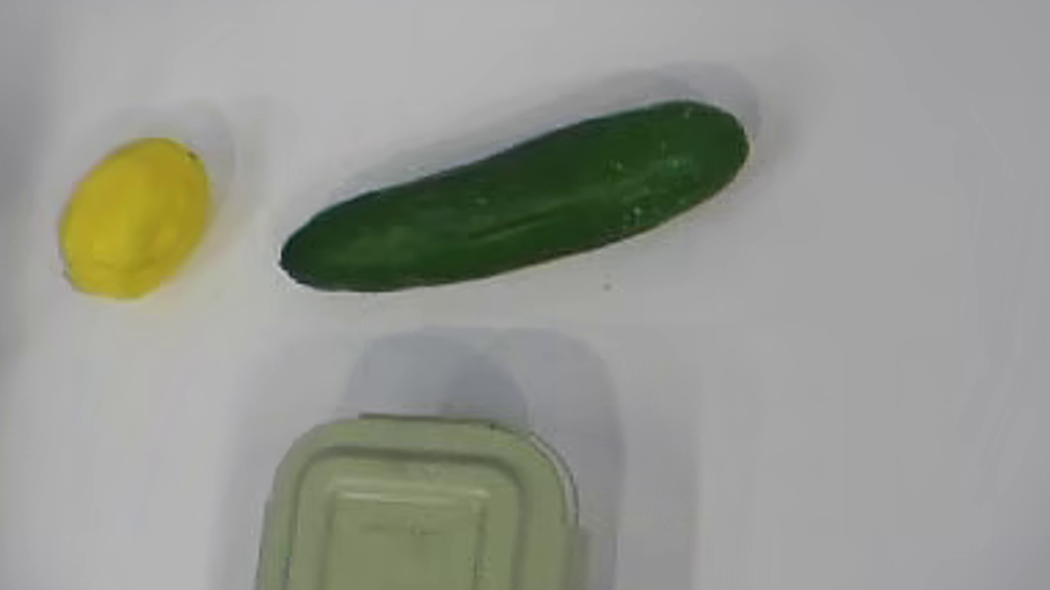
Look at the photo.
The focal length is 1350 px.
<question>To crop away whatever lies beyond the cucumber, on the side opposite the lemon, which edge of the image would you trim, left or right? Answer in JSON.</question>
<answer>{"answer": "right"}</answer>
<question>Splitting the image with a vertical line between the lemon and the cucumber, is the lemon in the right or left part? Answer in JSON.</question>
<answer>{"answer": "left"}</answer>
